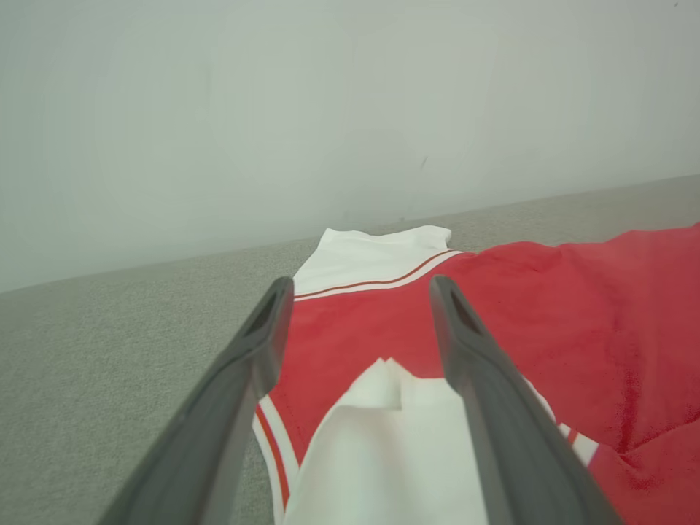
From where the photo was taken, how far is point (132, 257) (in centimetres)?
49.0

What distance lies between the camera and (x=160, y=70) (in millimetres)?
388

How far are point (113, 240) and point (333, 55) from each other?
14.56 inches

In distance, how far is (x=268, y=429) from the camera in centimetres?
18.3

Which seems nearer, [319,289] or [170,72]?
[319,289]

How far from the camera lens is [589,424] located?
182 mm

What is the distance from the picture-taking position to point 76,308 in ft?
0.916

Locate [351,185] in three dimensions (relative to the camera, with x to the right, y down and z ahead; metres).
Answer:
(0.003, -0.109, 0.501)

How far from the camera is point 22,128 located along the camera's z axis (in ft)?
1.271

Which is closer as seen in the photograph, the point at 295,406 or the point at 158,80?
the point at 295,406

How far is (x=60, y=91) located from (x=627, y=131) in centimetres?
77.9

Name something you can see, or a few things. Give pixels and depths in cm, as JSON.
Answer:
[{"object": "grey bench", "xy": [73, 351], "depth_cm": 23.6}, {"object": "shirt", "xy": [621, 313], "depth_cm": 24.7}]

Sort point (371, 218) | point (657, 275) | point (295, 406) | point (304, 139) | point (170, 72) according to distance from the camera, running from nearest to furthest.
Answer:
point (295, 406)
point (657, 275)
point (170, 72)
point (304, 139)
point (371, 218)

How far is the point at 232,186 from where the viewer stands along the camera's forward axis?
468 mm

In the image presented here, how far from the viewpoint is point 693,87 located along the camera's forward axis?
1.737ft

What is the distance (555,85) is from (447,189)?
20.3 cm

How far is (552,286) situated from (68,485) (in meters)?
0.337

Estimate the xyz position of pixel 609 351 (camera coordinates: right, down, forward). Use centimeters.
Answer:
(17.2, 5.9, 22.1)
